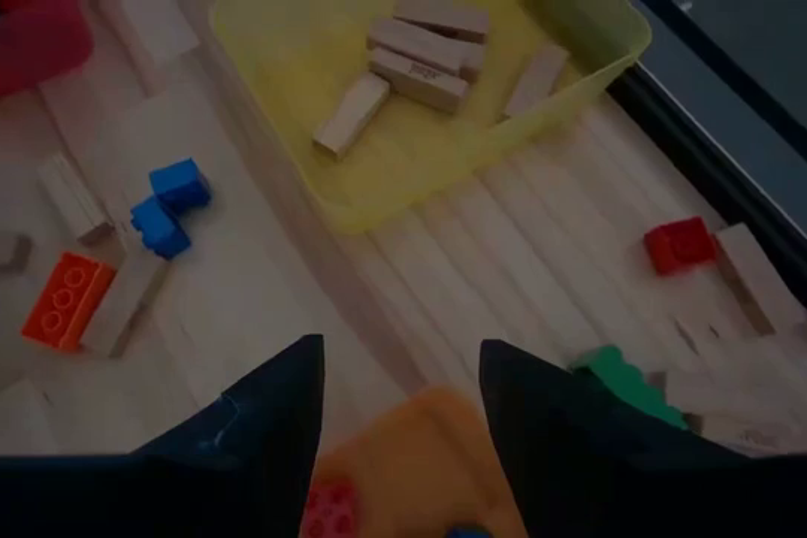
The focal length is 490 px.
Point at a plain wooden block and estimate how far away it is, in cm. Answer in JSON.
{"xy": [368, 91], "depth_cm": 37.1}
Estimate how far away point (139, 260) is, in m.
0.340
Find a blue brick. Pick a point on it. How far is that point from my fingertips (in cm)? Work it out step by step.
Where the fingertips would meet: pixel (408, 353), depth ≈ 10.9 cm
Blue brick: pixel (180, 184), depth ≈ 33.4 cm
Forward = object depth − fingertip depth = 33.4 − 10.9 = 22.5 cm
Right of the fingertips ≈ -13.6 cm
Down from the fingertips ≈ -7.8 cm
Straight-line distance = √(forward² + right² + down²) = √(22.5² + (-13.6)² + (-7.8)²) = 27.4 cm
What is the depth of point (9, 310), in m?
0.345
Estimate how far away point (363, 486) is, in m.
0.307
